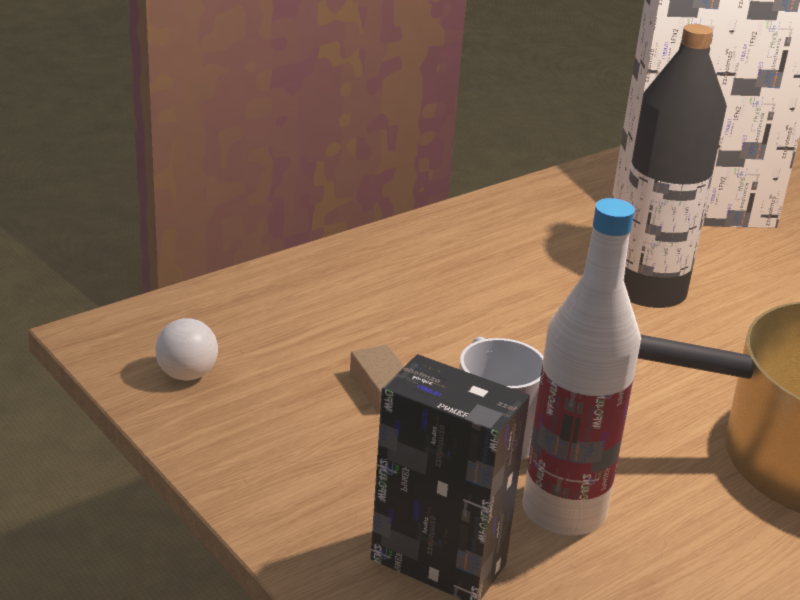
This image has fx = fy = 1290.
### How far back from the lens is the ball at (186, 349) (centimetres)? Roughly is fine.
124 cm

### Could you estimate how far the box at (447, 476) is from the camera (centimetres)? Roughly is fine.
99 cm

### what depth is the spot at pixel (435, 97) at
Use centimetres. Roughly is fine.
254 cm

